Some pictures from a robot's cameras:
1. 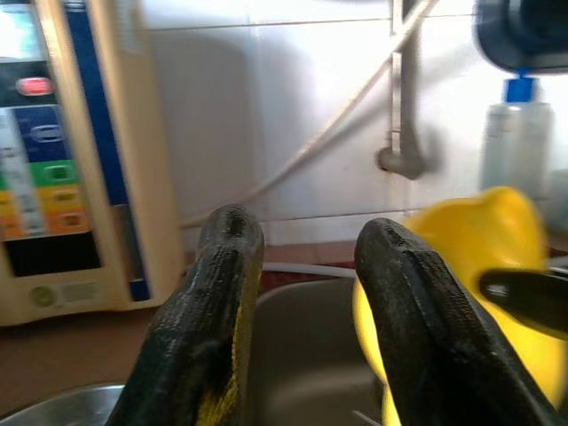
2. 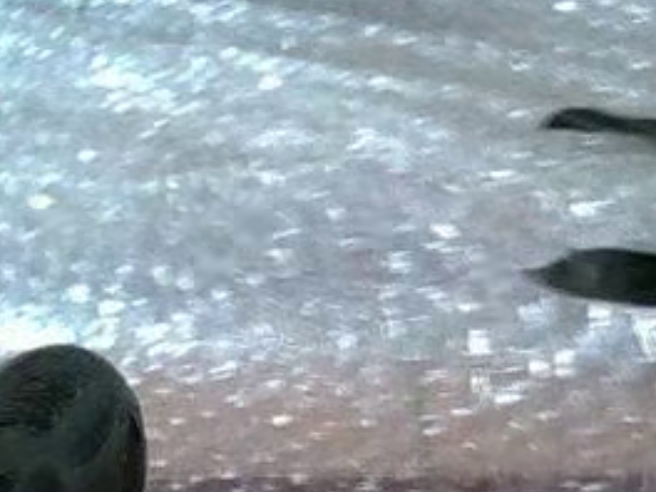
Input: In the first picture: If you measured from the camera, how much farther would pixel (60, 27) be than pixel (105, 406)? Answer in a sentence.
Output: Pixel (60, 27) sits deeper in the scene than pixel (105, 406), by 0.032 metres.
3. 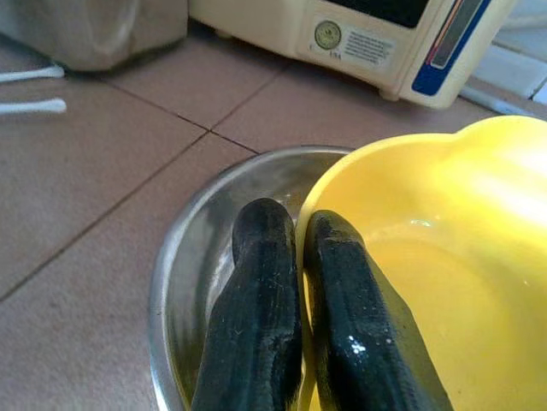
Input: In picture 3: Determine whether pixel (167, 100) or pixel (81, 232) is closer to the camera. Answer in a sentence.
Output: Between pixel (167, 100) and pixel (81, 232), the one that comes first in depth is pixel (81, 232).
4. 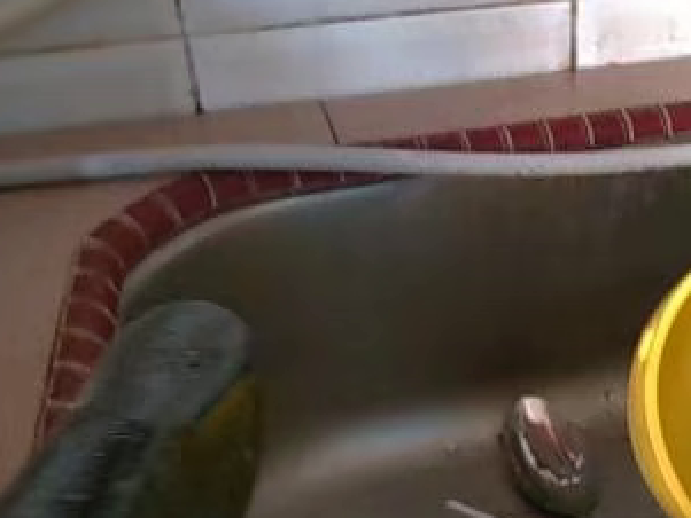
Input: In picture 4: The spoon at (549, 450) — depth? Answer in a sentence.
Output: Relative to the camera, the spoon at (549, 450) sits at a depth of 0.429 metres.
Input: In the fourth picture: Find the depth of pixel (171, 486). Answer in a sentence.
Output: From where the picture was taken, pixel (171, 486) is about 0.073 metres away.
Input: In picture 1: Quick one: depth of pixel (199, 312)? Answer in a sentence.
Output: Pixel (199, 312) sits 0.059 metres from the camera.
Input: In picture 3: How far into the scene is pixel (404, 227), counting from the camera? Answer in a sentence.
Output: Pixel (404, 227) appears at a camera distance of 0.151 metres.
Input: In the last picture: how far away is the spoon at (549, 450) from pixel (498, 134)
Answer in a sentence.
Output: Between pixel (498, 134) and the spoon at (549, 450), the distance is 0.151 metres.
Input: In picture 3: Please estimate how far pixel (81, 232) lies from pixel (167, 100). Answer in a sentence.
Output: In the real scene, pixel (81, 232) and pixel (167, 100) are separated by 0.115 metres, point to point.
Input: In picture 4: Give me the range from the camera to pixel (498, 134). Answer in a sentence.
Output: Pixel (498, 134) is at a depth of 0.415 metres.
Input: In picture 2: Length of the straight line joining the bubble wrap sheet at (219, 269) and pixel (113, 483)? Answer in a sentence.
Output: Measured point to point, the bubble wrap sheet at (219, 269) and pixel (113, 483) are 0.160 metres apart.
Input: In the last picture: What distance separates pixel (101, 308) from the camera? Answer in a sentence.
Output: Pixel (101, 308) is at a depth of 0.319 metres.
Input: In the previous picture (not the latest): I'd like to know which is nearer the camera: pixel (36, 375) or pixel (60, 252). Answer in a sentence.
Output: Looking at pixel (36, 375) and pixel (60, 252), the camera sits closer to pixel (36, 375).
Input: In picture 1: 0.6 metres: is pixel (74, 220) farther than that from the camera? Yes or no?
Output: No.
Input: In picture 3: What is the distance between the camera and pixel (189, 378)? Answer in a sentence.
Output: Relative to the camera, pixel (189, 378) sits at a depth of 0.114 metres.
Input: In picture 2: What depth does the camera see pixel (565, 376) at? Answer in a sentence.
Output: The picture puts pixel (565, 376) at a depth of 0.225 metres.
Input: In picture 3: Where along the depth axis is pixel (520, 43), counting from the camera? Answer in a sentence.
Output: Pixel (520, 43) has a depth from the camera of 0.330 metres.
